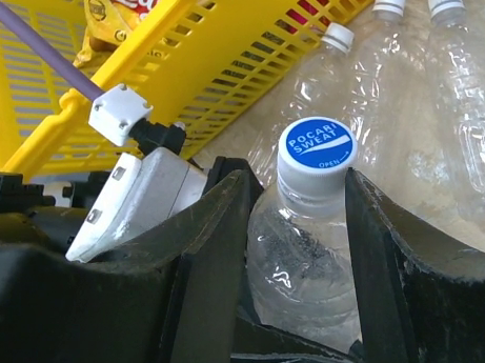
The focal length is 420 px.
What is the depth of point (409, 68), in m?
0.433
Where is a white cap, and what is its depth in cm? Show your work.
Pixel: (317, 145)
Edge pixels: (301, 196), (328, 117)
Span in the image = √((328 − 301)² + (196 − 117)²) = 83 px
Physical span ≈ 3.2 cm
Depth = focal length × physical span / span in the image = 420 × 3.2 / 83 = 16.2 cm
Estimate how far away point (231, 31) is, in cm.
37.4
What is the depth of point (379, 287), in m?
0.087
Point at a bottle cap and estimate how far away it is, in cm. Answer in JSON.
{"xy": [389, 0], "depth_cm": 41.3}
